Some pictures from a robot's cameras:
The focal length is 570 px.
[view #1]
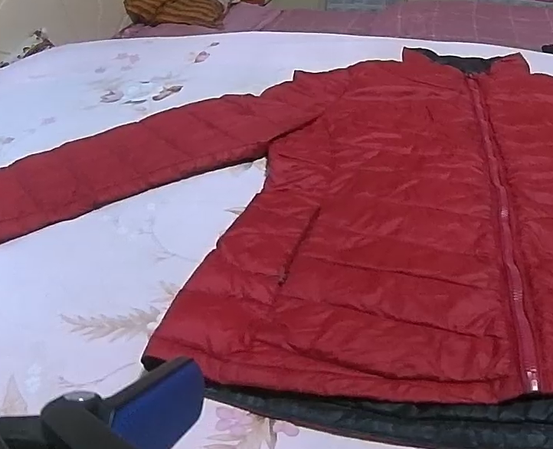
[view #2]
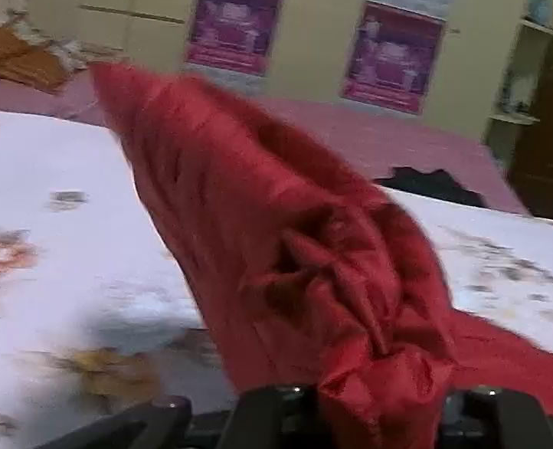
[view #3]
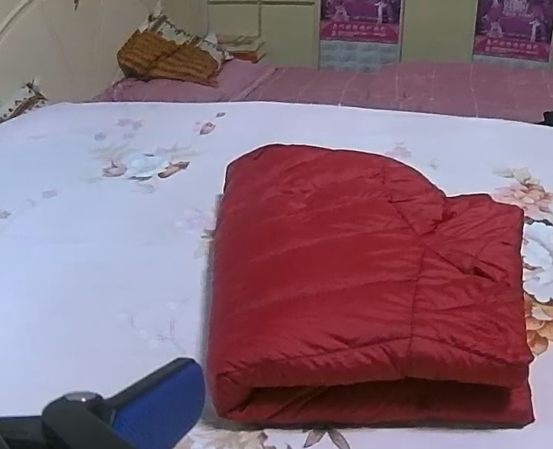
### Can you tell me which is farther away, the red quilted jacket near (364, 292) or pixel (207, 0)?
Pixel (207, 0), I'd say.

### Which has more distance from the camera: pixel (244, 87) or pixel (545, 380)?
Probably pixel (244, 87).

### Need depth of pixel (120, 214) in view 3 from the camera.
Roughly 67.1 cm.

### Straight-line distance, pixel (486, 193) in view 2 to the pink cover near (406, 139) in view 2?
Roughly 48.7 cm in a straight line.

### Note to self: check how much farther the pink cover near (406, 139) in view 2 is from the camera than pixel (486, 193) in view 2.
It's 38.2 cm deeper.

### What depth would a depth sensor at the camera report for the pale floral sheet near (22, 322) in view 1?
About 42.2 cm from the camera.

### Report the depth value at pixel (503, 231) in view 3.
Looks like 46.1 cm.

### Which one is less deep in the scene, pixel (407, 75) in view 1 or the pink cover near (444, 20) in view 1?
The closer one is pixel (407, 75) in view 1.

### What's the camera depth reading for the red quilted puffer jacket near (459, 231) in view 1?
It's 46.5 cm away.

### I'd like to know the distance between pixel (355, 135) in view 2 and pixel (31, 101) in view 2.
118.0 cm or so.

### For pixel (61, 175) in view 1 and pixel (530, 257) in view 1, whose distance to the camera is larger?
Pixel (61, 175) in view 1 sits farther back.

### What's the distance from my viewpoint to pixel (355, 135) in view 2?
The camera is 209.6 cm from pixel (355, 135) in view 2.

